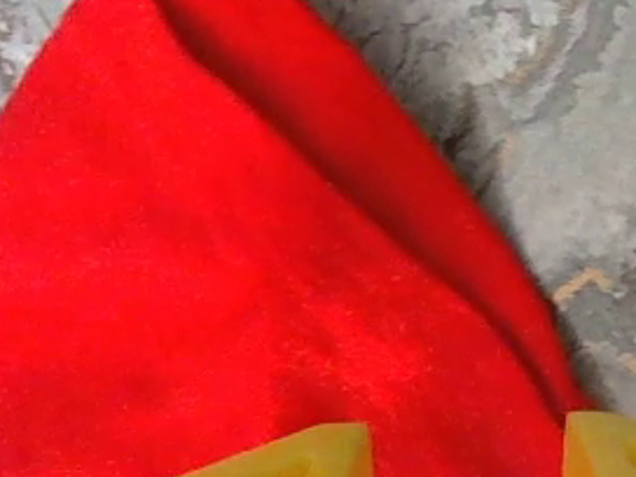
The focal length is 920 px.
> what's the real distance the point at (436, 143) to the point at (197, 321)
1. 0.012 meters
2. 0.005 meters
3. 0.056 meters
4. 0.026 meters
3
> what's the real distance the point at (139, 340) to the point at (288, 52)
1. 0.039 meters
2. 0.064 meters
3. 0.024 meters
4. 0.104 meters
2
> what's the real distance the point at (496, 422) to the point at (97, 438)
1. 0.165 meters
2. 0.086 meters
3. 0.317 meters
2
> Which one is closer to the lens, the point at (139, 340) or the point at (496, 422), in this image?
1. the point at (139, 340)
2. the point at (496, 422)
2
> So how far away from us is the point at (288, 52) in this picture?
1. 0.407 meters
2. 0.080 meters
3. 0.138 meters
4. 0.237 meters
3
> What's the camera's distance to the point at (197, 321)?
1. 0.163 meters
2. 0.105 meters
1
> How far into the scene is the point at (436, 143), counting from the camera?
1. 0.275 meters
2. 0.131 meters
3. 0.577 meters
2
